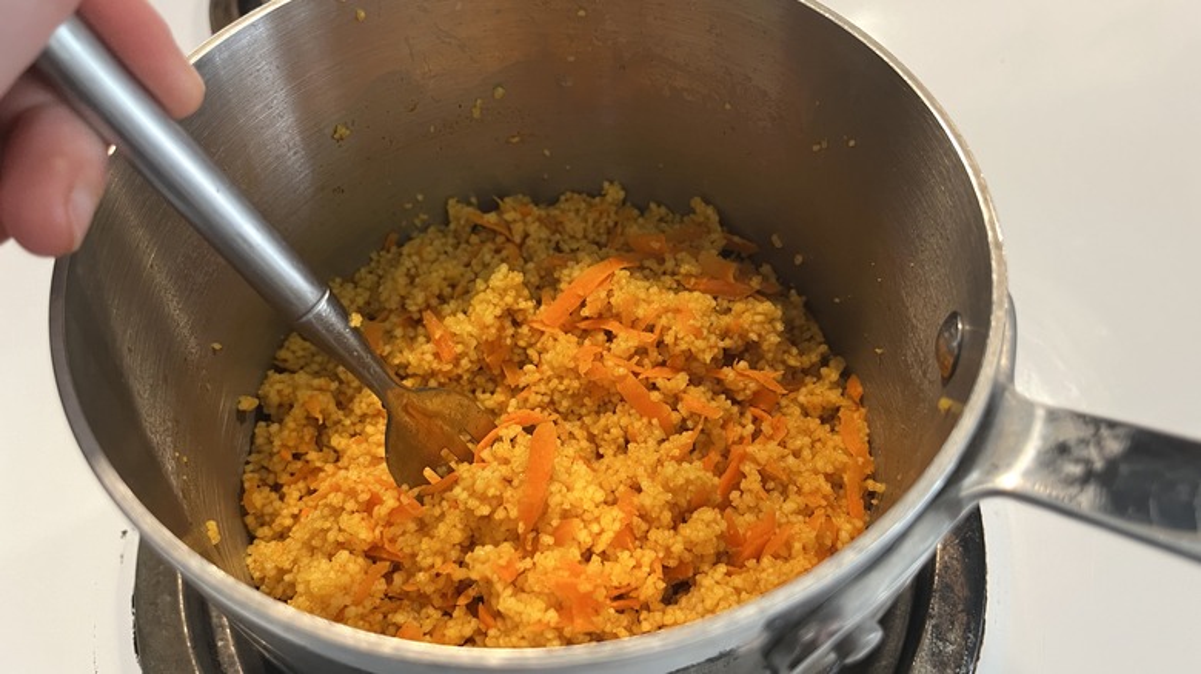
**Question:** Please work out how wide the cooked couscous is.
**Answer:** My estimate is 16.0 centimeters.

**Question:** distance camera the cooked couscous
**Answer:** I'd say 33.0 centimeters.

